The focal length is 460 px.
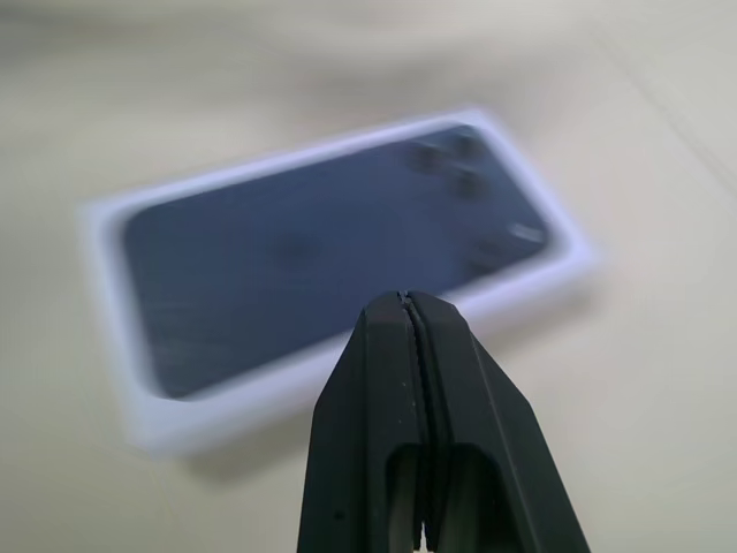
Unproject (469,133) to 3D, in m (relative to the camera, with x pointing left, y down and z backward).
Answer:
(-0.048, -0.065, -0.205)

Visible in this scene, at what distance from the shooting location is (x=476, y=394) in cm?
6.4

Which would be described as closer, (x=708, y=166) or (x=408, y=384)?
(x=408, y=384)

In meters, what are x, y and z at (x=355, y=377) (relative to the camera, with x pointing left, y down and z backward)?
(0.001, 0.015, -0.068)

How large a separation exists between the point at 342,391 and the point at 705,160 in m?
0.27

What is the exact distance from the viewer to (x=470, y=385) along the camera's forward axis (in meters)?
0.07

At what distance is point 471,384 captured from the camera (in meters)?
0.07

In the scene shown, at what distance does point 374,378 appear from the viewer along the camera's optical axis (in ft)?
0.22

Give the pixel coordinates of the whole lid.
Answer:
[321, 264]

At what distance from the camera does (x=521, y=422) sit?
63 mm

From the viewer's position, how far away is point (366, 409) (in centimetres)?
6.2

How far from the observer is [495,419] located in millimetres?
61

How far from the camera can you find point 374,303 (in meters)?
0.09

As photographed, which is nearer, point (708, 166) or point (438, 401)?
point (438, 401)

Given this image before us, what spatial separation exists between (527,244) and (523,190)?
28 mm

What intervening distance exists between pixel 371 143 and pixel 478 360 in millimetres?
144
